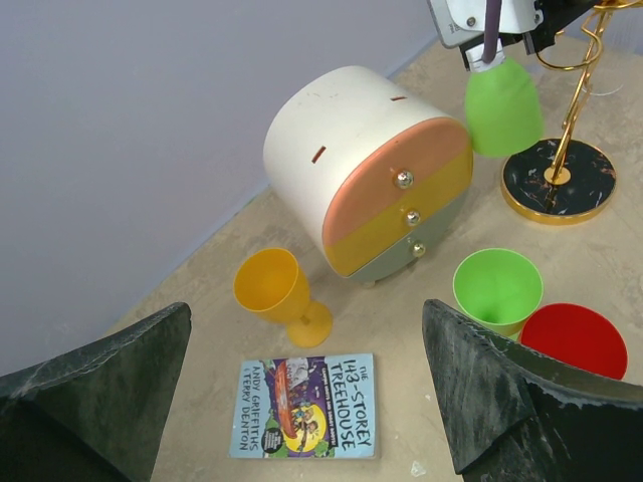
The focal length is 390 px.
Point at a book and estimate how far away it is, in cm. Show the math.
Location: (302, 407)
Edge pixels: (235, 405), (374, 405)
Apparent size = 374 - 235 = 139 px
True size ≈ 19.6 cm
Depth = focal length × true size / apparent size = 390 × 19.6 / 139 = 55.0 cm
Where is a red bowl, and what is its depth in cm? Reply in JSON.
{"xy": [566, 331], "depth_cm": 37.1}
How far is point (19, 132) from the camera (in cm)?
48.6
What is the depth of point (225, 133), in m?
0.677
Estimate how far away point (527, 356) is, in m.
0.089
